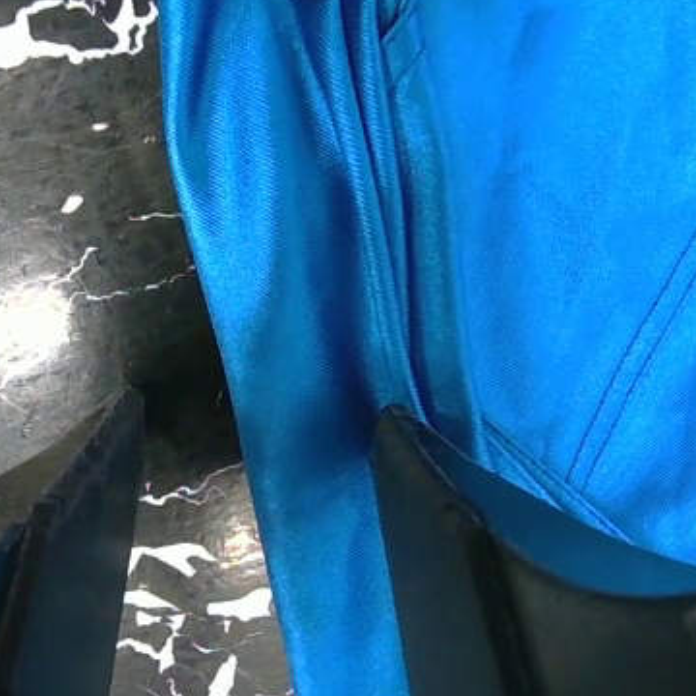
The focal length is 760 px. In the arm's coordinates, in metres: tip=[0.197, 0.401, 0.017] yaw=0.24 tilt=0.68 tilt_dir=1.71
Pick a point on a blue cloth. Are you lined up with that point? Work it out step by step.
Blue cloth: at (522, 176)
Going straight down, the gripper lands at: (254, 420)
Error right in the picture ~ 0.052 m
Error up in the picture ~ 0.047 m
Picture right, in the arm's axes = (cos(yaw), sin(yaw)) = (cos(0.24), sin(0.24)) = (0.971, 0.238)
Picture up, in the arm's axes = (-sin(yaw), cos(yaw)) = (-0.238, 0.971)
Move = error right * picture right + error up * picture up = 0.052 * (0.971, 0.238) + 0.047 * (-0.238, 0.971) = (0.039, 0.058) m
New position = tip + move = (0.197, 0.401) + (0.039, 0.058) = (0.236, 0.459) m
Distance to move = sqrt(0.039**2 + 0.058**2) = 0.070 m
Lined up (within 0.02 m)? 0.070 >= 0.02, so no
